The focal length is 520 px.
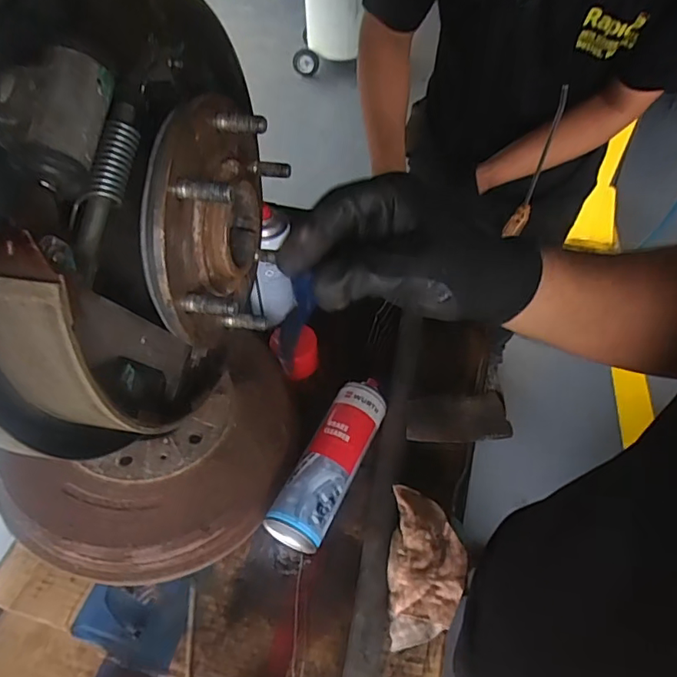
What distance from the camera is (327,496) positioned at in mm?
568

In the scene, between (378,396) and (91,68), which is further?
(378,396)

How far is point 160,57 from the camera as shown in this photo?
33.9cm

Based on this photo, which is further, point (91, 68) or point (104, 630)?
point (104, 630)

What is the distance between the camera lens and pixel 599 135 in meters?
0.836

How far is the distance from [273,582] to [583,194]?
0.916m

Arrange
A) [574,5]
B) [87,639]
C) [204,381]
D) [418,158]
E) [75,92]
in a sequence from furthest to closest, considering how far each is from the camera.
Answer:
[418,158], [574,5], [87,639], [204,381], [75,92]

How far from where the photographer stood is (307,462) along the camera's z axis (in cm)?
59.2

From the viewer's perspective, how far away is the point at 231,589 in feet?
1.871

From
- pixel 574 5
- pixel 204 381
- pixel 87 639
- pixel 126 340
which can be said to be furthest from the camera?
pixel 574 5

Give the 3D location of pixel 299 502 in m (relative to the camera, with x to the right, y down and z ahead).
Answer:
(-0.041, 0.174, 0.559)

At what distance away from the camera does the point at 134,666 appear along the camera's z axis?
53.1cm

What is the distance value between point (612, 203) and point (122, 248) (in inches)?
84.10

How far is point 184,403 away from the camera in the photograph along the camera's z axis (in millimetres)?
410

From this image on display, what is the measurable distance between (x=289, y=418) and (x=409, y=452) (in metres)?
0.151

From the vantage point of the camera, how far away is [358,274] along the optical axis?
0.283 m

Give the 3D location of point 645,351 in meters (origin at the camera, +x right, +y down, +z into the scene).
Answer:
(0.224, 0.010, 0.376)

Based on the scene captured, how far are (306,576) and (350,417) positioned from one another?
0.586 feet

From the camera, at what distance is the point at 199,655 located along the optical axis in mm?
529

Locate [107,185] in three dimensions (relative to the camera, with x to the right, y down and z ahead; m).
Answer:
(-0.133, -0.088, 0.306)

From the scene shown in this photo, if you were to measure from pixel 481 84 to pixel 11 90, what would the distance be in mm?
724

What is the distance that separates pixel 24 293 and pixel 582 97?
2.893 feet

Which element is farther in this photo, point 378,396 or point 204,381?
point 378,396
